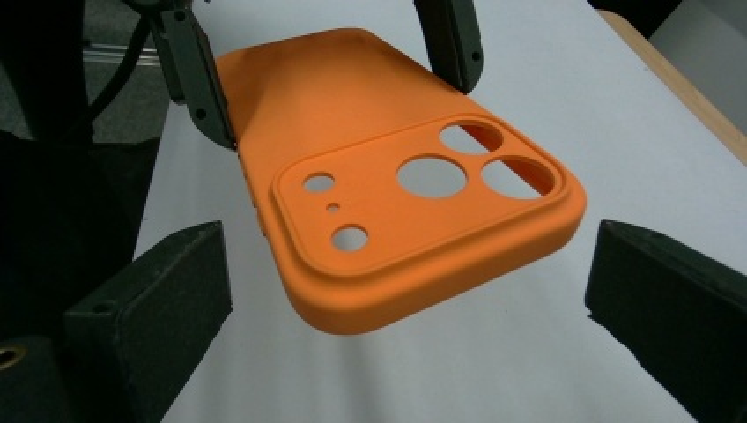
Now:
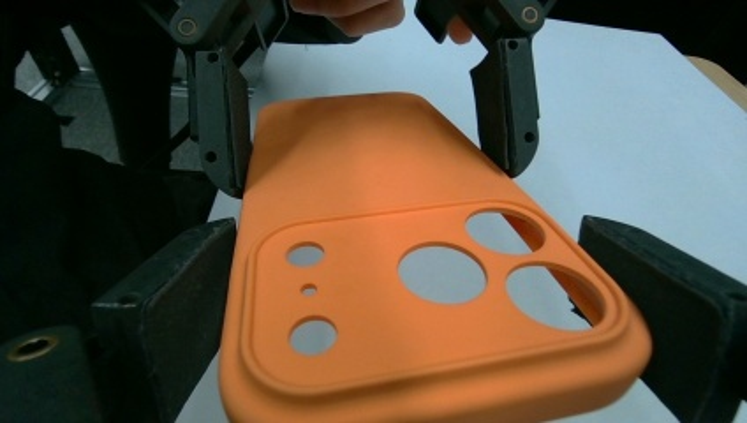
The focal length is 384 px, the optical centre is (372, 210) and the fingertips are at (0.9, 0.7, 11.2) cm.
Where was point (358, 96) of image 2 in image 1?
[301, 37]
